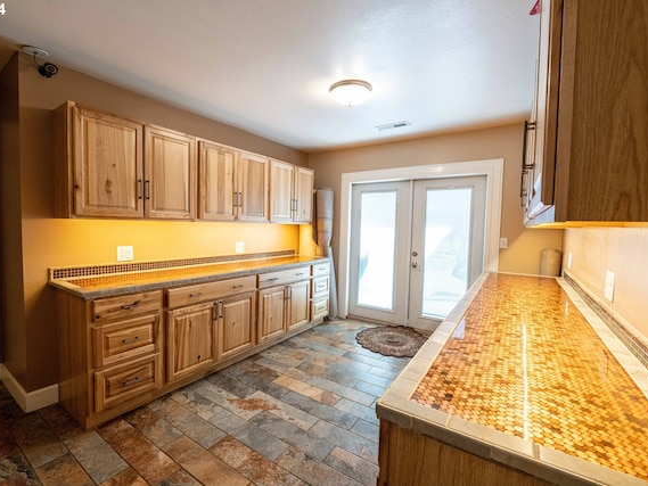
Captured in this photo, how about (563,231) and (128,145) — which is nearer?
(128,145)

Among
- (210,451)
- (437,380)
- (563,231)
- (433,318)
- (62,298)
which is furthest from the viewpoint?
(433,318)

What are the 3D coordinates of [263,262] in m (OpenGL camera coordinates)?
(-0.72, -0.23, -3.63)

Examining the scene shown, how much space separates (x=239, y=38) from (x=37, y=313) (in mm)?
2333

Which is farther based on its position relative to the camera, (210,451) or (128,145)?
(128,145)

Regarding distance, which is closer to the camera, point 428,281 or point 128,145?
point 128,145

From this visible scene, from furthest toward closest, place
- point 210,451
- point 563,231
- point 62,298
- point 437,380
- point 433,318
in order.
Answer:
point 433,318 → point 563,231 → point 62,298 → point 210,451 → point 437,380

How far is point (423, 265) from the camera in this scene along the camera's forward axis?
393 cm

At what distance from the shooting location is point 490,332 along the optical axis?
1380 millimetres

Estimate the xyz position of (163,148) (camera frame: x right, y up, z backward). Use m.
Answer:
(-1.32, 0.77, -2.48)

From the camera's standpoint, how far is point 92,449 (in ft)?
5.92

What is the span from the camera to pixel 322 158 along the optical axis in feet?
14.8

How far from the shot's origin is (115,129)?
218 cm

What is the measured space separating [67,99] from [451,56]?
2715 mm

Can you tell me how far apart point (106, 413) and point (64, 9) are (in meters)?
2.44

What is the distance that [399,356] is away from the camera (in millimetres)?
3201

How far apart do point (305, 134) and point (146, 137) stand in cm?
187

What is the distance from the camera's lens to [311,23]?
1698 millimetres

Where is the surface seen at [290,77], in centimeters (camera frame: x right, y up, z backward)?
(-25, 125, -232)

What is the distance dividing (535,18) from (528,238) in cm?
216

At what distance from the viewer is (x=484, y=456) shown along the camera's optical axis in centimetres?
67

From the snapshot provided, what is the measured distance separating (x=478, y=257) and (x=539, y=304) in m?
1.75

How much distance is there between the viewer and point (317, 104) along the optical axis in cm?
279
